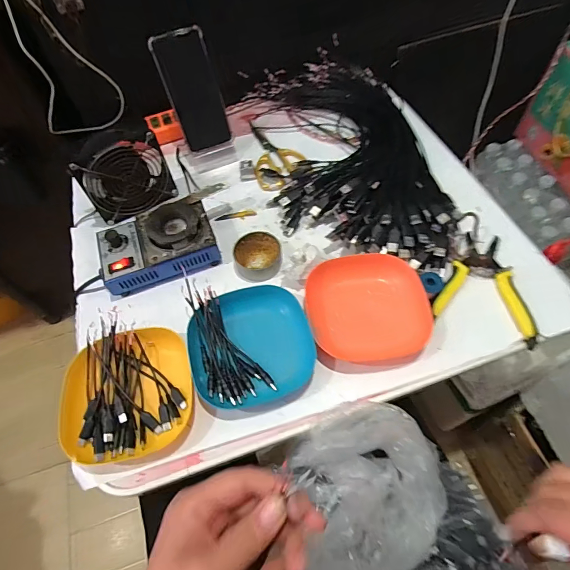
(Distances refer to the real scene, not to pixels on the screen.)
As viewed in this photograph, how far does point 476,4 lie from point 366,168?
46.4 cm

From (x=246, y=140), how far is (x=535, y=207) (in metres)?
0.708

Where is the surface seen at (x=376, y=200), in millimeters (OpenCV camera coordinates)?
(126, -116, 520)

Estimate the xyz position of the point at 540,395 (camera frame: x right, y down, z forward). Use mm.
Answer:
(392, 170, 581)

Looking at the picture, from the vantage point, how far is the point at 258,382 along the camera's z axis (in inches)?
16.62

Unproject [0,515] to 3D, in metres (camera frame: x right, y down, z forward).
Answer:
(-0.615, 0.497, 0.816)

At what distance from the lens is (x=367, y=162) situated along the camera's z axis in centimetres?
55.6

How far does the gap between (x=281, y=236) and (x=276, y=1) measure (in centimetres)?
41.3

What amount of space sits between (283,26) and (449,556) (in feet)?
2.537

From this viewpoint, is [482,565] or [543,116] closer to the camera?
[482,565]

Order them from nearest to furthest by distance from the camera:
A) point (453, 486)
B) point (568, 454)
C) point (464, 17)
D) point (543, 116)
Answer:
1. point (453, 486)
2. point (568, 454)
3. point (464, 17)
4. point (543, 116)

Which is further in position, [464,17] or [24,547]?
[24,547]

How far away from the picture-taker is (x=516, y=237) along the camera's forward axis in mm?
506

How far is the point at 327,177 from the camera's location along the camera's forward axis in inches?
21.67

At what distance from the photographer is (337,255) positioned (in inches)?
20.32

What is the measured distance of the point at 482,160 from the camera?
101.8cm

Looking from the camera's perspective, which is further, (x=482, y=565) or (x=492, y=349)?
(x=492, y=349)

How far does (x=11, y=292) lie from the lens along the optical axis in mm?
987

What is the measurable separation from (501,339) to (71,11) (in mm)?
705

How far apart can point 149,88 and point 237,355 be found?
1.625ft

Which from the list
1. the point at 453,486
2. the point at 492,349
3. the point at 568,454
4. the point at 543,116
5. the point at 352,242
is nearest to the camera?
the point at 453,486

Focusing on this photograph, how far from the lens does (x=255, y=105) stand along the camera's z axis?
0.708m

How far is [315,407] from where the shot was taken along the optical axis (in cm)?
40.9
